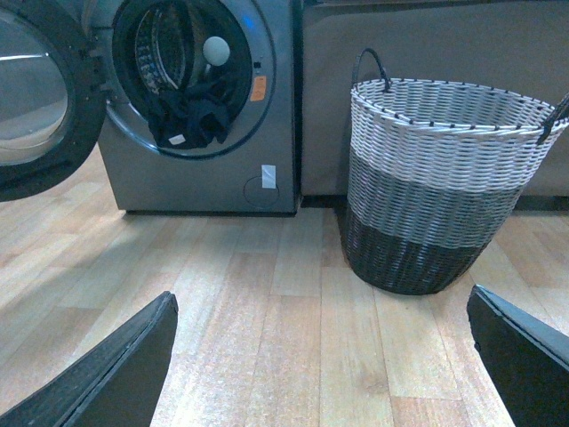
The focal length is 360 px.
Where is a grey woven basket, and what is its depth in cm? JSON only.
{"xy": [445, 153], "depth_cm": 65.6}
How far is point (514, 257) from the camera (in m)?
0.97
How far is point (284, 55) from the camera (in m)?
0.91
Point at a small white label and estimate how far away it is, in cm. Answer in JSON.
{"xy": [269, 169], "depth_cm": 109.3}
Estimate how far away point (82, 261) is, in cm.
103.1
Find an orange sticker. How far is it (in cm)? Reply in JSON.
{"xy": [260, 84], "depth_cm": 95.1}
